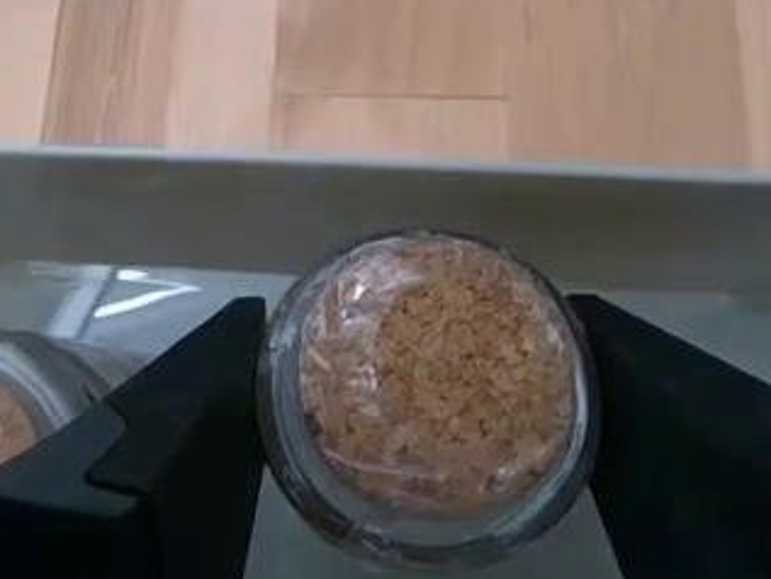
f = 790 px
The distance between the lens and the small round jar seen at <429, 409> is three inches.
